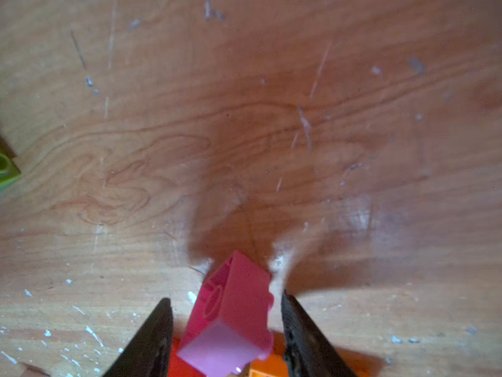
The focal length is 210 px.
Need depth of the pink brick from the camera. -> 0.071 metres
